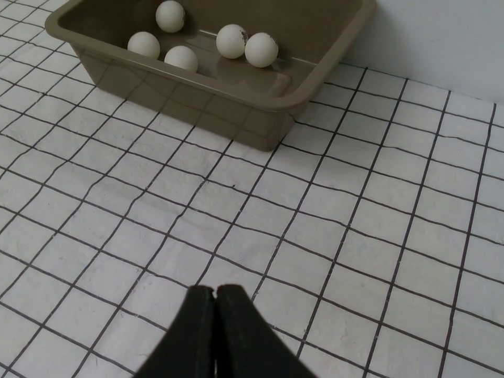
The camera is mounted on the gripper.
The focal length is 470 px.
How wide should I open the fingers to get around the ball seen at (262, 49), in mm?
It's about 40mm across.
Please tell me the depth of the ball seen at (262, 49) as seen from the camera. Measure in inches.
Around 23in.
